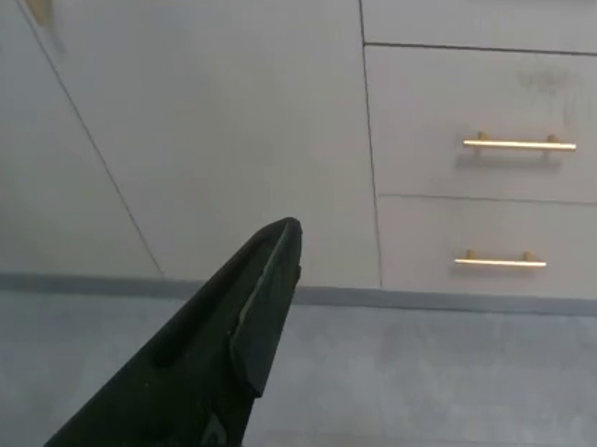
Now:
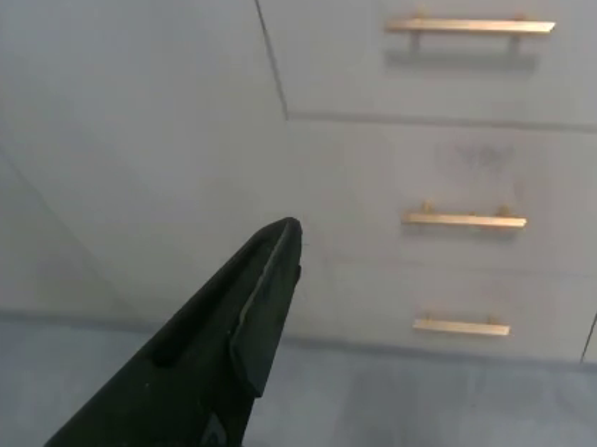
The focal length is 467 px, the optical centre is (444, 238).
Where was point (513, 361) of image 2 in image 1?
[542, 302]
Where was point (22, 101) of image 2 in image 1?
[115, 26]
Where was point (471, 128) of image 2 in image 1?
[533, 54]
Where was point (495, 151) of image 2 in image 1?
[552, 76]
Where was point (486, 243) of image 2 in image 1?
[533, 172]
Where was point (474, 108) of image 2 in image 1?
[538, 34]
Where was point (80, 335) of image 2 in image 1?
[108, 298]
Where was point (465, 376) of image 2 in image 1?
[500, 317]
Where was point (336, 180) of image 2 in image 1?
[403, 109]
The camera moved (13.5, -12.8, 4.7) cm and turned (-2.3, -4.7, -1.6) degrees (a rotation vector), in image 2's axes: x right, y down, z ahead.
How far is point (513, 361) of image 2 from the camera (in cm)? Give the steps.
Same point in image 1: (542, 302)
Lens distortion: small
Without the rotation = (542, 302) rotated by (2.3, 4.7, 1.6) degrees = (581, 287)
Disparity in y = 287 - 361 = -74 px
Pixels from centre = 287 - 238 = 49 px
Depth = (focal length · move down - pixels from centre · move ahead) / disparity = (467 · (-12.8) - 49 · 4.7) / (-74) = (-5977.6 - 230.3) / (-74) = -6207.9 / (-74) = 83.9 cm
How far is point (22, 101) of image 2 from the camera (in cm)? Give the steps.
Same point in image 1: (115, 26)
Lens distortion: small
Without the rotation = (115, 26) rotated by (2.3, 4.7, 1.6) degrees = (170, 6)
Disparity in x = 170 - 22 = 148 px
Pixels from centre = 170 - 444 = -274 px
Depth = (focal length · move right - pixels from centre · move ahead) / disparity = (467 · 13.5 - (-274) · 4.7) / 148 = (6304.5 - (-1287.8)) / 148 = 7592.3 / 148 = 51.3 cm
